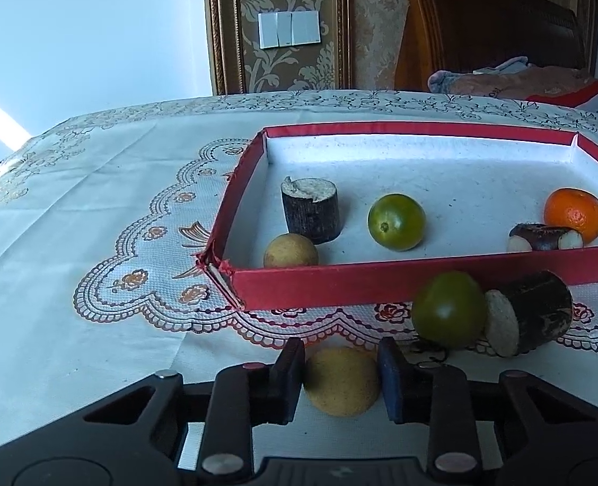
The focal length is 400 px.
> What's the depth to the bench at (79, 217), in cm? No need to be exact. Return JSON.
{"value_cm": 30}
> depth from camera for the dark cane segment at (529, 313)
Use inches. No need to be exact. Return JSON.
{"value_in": 6}
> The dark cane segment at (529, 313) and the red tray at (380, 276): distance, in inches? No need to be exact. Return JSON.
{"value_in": 3}
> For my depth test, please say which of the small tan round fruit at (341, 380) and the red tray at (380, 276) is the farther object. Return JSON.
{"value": "red tray"}
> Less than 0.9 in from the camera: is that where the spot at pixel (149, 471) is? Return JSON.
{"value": false}
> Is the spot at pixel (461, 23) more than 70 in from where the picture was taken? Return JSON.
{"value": false}
